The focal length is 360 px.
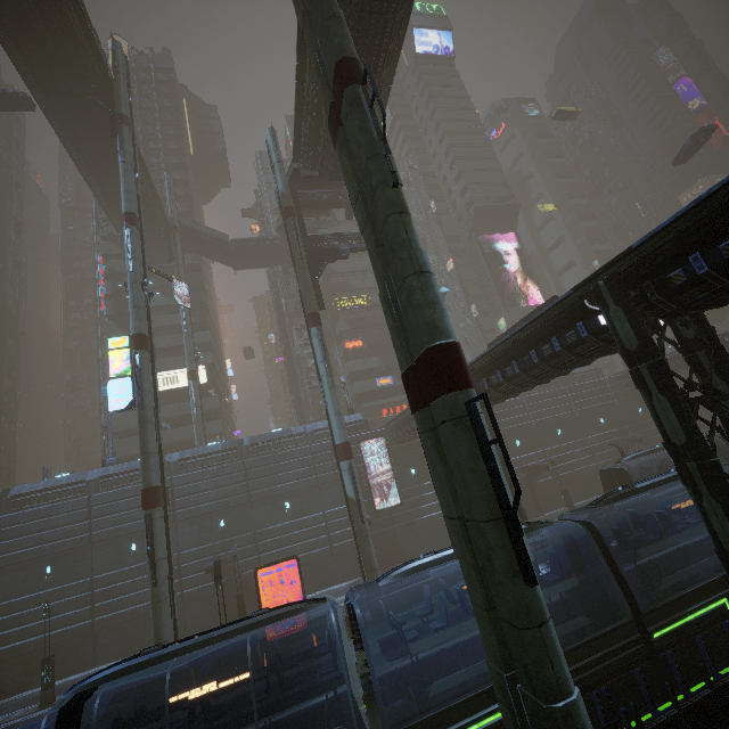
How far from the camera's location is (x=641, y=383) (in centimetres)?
1138

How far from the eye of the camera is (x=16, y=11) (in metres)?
23.5

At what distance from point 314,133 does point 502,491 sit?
24.6m

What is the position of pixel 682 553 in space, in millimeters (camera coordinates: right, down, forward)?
(12317, 7293, 14102)

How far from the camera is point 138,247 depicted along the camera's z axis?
23969 mm

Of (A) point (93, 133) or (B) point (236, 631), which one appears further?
(A) point (93, 133)

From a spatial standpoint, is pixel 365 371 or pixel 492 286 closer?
pixel 365 371

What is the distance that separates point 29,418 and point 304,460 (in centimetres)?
7914

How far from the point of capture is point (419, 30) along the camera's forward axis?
70500mm

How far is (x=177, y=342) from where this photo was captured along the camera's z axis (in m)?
46.4

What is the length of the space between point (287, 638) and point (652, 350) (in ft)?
67.2

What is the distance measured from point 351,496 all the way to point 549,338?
1379 cm

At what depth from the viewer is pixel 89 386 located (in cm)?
6988

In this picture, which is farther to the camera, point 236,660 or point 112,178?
point 112,178

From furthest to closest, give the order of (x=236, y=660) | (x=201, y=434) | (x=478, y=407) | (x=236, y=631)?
(x=201, y=434)
(x=236, y=660)
(x=236, y=631)
(x=478, y=407)

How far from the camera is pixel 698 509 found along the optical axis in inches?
411

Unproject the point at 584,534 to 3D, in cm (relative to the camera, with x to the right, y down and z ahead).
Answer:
(724, 559, 1197)

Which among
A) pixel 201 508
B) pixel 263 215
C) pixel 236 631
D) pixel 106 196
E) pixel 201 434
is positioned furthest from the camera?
pixel 263 215

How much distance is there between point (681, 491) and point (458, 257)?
4940cm

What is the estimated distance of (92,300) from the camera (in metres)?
73.2

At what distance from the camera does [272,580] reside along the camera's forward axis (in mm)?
30125

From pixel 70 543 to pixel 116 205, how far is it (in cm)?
3282

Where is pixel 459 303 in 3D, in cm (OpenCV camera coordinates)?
(1540, -987, 5903)
